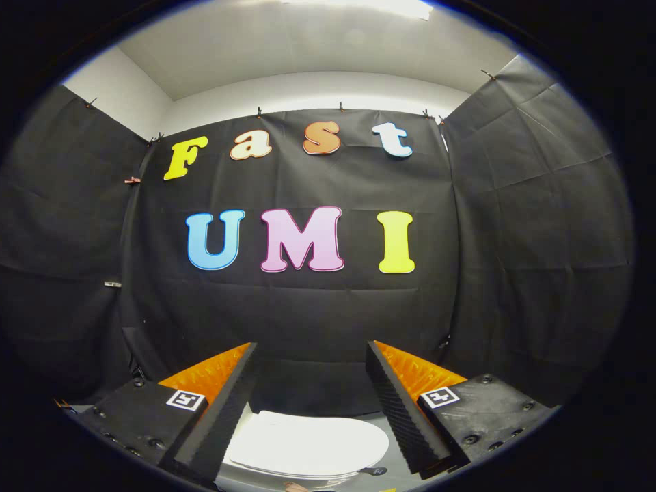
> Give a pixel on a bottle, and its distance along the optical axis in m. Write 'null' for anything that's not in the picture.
null
> From the camera's point of view, is the spot at (168, 221) or the spot at (199, 342) farther away?
The spot at (168, 221).
> Range to the black booth wall at (294, 320)? Write 'null' for anything that's not in the picture.
About 0.837 meters.
